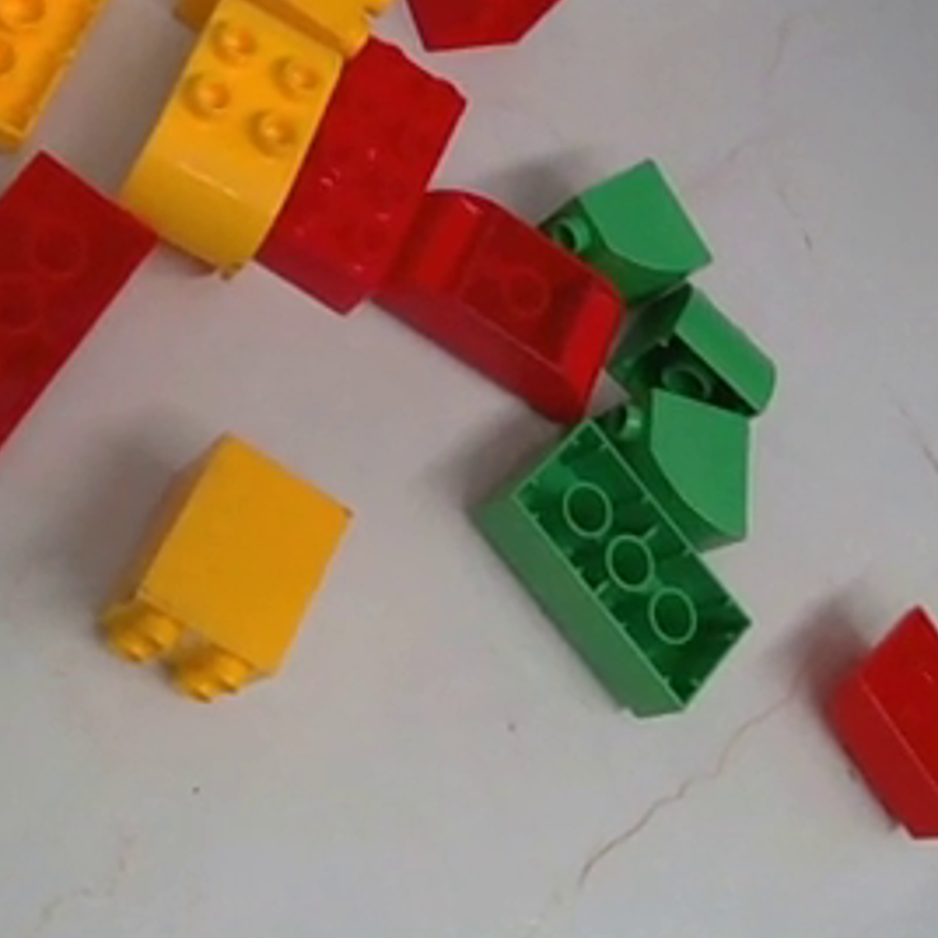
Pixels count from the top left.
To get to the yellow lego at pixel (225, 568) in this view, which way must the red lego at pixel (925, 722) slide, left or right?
left
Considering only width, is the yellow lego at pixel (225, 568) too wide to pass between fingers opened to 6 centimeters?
no
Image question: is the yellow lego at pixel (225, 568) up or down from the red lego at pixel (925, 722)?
up
